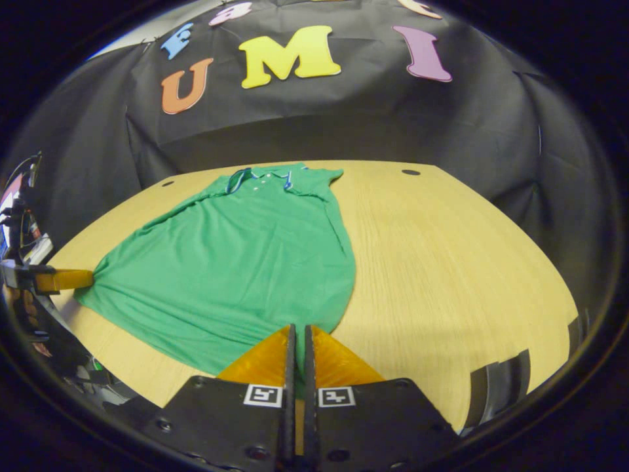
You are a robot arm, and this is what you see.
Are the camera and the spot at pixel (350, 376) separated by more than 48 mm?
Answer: yep
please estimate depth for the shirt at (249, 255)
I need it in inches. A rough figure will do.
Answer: approx. 10 in
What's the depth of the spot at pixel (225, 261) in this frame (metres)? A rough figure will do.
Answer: approx. 0.24 m
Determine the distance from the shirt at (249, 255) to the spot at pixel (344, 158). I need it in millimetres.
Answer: approx. 555 mm
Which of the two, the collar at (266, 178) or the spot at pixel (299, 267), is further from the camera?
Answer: the collar at (266, 178)
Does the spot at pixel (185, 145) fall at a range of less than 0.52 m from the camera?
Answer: nope
